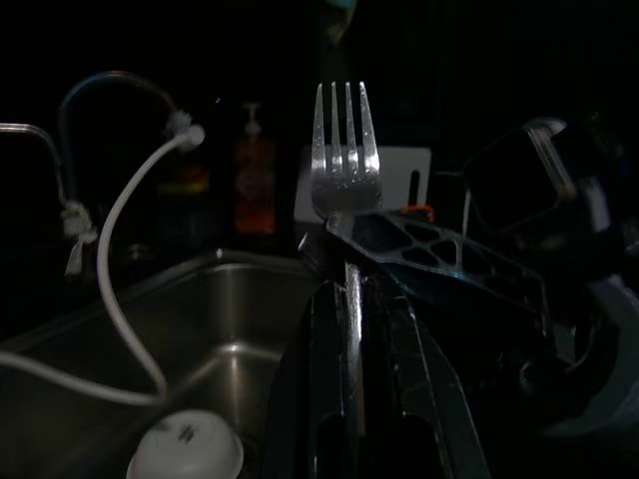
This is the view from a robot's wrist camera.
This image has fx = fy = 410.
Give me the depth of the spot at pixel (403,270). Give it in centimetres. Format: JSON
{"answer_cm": 10.6}

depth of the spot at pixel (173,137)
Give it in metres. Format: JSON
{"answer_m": 0.626}

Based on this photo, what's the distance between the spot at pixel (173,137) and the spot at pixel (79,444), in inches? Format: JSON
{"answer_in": 17.8}

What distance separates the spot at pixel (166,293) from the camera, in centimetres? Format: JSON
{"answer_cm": 66.5}

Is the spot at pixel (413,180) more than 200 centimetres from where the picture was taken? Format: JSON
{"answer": false}

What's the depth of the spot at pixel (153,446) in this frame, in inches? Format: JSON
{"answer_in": 21.7}

